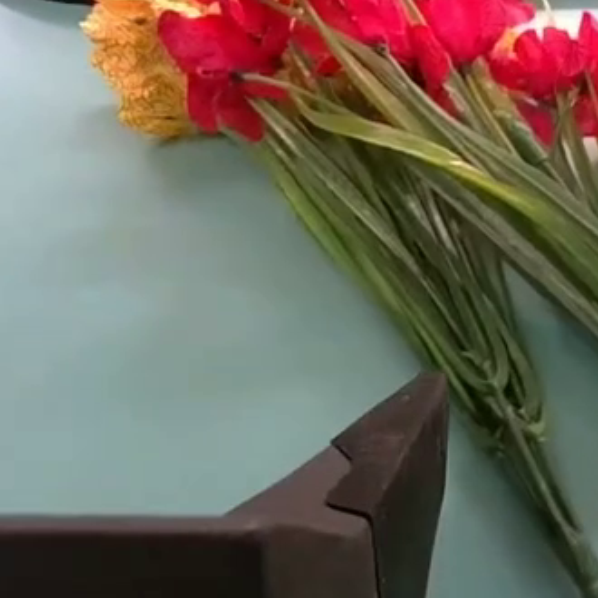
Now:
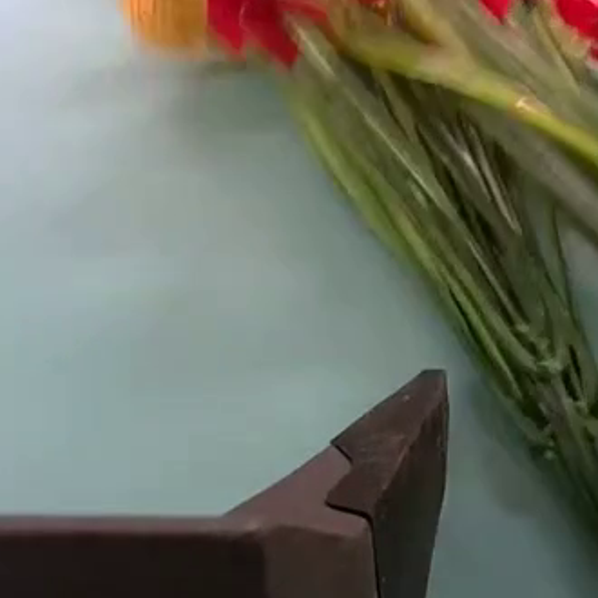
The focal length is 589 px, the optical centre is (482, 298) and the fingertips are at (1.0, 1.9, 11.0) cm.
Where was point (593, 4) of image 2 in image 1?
[520, 67]
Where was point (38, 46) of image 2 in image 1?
[29, 118]
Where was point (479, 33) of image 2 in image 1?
[421, 106]
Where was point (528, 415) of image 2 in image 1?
[480, 423]
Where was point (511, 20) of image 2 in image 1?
[450, 87]
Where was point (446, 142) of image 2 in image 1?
[400, 199]
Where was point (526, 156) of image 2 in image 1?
[465, 207]
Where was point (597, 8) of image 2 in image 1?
[523, 70]
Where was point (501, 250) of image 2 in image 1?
[448, 284]
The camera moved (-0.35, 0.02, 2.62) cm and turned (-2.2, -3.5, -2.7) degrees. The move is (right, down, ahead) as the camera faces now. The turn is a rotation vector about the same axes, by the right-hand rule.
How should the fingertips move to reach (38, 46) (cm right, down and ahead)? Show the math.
In image 1: (29, 118)
Lens distortion: small
Corrected for the turn = (29, 118) rotated by (2.2, 3.5, 2.7) degrees = (87, 82)
Disparity in x = 87 - 38 = 49 px
Pixels from centre = 87 - 482 = -395 px
Depth = (focal length * move right - pixels from centre * move ahead) / disparity = (589 * (-0.35) - (-395) * 2.62) / 49 = (-206.15 - (-1034.9)) / 49 = 828.75 / 49 = 16.9 cm
Right of the camera ~ -12.9 cm
Down from the camera ~ -7.3 cm
Offset = (right, down, depth) - fingertips = (-12.9, -7.3, 16.9) - (1.0, 1.9, 11.0) = (-13.9, -9.2, 5.9) cm
Is that point where the fingertips would close? no
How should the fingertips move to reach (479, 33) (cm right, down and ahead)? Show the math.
In image 1: (421, 106)
Lens distortion: small
Corrected for the turn = (421, 106) rotated by (2.2, 3.5, 2.7) degrees = (466, 80)
Disparity in y = 80 - 33 = 47 px
Pixels from centre = 80 - 298 = -218 px
Depth = (focal length * move down - pixels from centre * move ahead) / disparity = (589 * 0.02 - (-218) * 2.62) / 47 = (11.78 - (-571.16)) / 47 = 582.94 / 47 = 12.4 cm
Right of the camera = (x - centre x) * depth / focal length = (479 - 482) * 12.4 / 589 = -0.1 cm
Down from the camera = (y - centre y) * depth / focal length = (33 - 298) * 12.4 / 589 = -5.6 cm
Offset = (right, down, depth) - fingertips = (-0.1, -5.6, 12.4) - (1.0, 1.9, 11.0) = (-1.1, -7.5, 1.4) cm
Is that point where the fingertips would close? no
